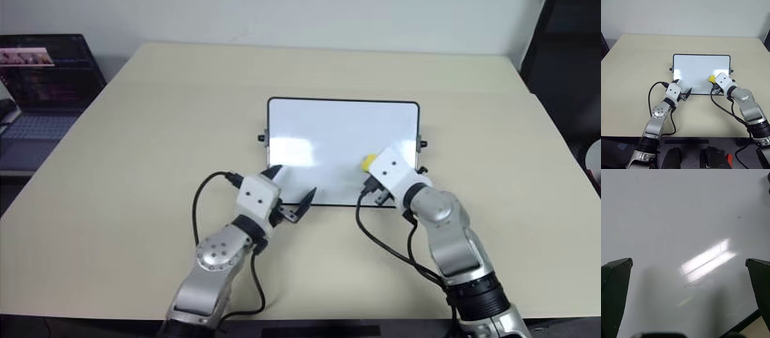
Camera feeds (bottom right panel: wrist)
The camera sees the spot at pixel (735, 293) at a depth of 132 mm.
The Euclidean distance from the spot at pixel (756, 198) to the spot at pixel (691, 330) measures 133 mm.
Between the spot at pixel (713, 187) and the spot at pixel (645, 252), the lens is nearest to the spot at pixel (645, 252).
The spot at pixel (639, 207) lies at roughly 151 mm from the camera.
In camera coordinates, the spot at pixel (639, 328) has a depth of 117 mm.
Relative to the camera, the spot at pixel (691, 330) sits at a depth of 120 mm.
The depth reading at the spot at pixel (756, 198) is 169 mm.
